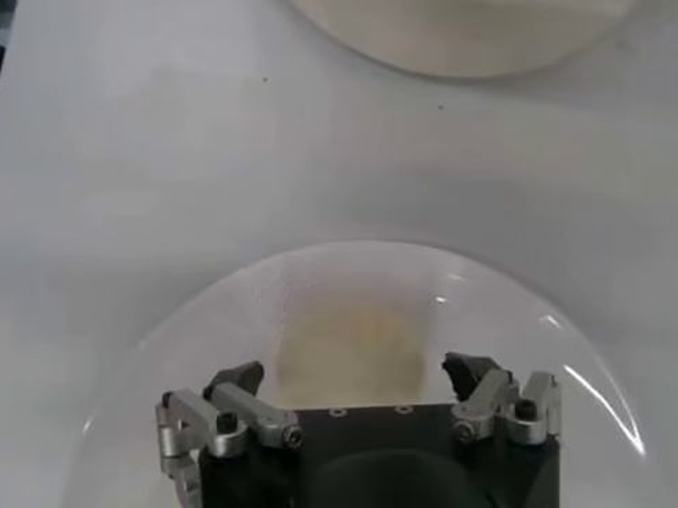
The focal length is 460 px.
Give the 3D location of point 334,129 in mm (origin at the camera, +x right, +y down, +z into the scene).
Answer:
(-3, -78, 285)

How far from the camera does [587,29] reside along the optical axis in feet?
0.997

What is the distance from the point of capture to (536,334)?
9.98 inches

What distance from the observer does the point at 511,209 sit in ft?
0.946

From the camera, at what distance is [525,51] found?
297 millimetres

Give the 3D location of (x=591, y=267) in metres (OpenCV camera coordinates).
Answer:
(0.159, 0.008, 0.287)

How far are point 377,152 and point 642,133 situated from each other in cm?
17.8

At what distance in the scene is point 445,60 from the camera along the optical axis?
0.953ft

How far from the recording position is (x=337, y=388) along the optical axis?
247 millimetres

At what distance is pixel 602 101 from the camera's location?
30.4 cm

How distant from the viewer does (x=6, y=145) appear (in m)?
0.262

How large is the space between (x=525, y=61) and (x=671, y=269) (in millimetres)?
163

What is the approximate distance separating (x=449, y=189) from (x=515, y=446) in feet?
0.572

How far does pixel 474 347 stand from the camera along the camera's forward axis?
0.257 m

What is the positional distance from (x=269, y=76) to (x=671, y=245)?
0.278m

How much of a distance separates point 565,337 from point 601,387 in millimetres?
37

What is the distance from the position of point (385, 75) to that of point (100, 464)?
283 mm

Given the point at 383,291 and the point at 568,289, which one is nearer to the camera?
the point at 383,291

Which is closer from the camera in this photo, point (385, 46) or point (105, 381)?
point (105, 381)

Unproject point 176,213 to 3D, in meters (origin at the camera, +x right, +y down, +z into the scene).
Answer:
(-0.096, -0.024, 0.268)

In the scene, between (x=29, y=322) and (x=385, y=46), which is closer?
(x=29, y=322)
